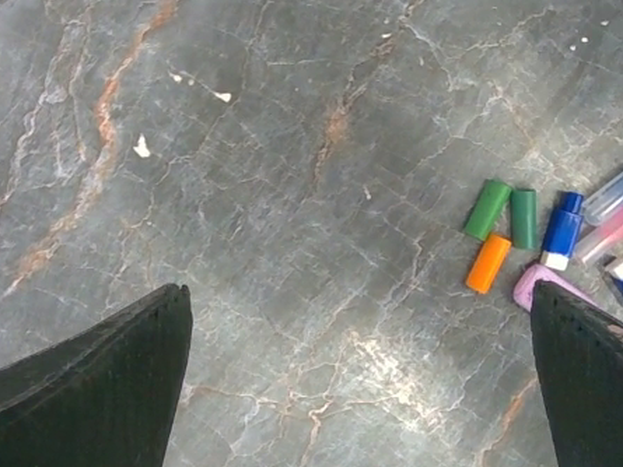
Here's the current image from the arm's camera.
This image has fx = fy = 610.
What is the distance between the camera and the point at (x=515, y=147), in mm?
About 302 millimeters from the camera.
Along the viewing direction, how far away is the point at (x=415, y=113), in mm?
Close to 301 millimeters.
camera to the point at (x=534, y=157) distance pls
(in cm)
30.3 centimeters, roughly.
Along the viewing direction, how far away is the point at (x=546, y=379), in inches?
Estimated at 5.1 inches.
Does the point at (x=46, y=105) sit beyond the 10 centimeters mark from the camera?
yes
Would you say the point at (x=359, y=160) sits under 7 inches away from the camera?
no
